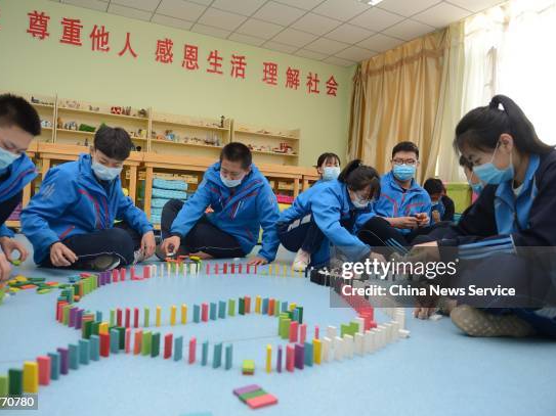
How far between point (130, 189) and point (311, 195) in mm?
2605

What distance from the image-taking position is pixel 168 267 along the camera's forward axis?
7.82 ft

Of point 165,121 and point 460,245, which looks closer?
point 460,245

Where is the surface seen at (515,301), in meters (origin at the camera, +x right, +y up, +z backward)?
(0.80, -0.31, -1.44)

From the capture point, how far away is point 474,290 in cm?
150

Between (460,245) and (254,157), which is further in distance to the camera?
(254,157)

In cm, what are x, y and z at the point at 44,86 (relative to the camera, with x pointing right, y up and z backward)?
(-280, 146, -509)

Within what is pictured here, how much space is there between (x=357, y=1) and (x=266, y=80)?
204 centimetres

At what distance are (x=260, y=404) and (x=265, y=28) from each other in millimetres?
5370

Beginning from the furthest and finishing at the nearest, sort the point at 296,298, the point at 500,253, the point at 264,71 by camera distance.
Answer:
the point at 264,71, the point at 296,298, the point at 500,253

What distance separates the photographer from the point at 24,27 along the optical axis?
4.96 metres

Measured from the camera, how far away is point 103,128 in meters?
2.22

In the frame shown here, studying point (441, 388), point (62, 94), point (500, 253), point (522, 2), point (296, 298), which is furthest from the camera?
point (62, 94)

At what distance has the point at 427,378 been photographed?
44.5 inches

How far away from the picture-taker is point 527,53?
4360mm

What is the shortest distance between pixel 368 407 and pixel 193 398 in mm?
388

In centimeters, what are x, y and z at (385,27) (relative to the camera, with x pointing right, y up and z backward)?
(133, 224, -530)

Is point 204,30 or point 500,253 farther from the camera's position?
point 204,30

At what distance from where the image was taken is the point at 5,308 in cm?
155

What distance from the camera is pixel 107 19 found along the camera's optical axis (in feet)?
17.5

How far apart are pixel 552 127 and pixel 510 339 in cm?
346

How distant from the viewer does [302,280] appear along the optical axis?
2.37 meters

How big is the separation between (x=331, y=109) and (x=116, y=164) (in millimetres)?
5169
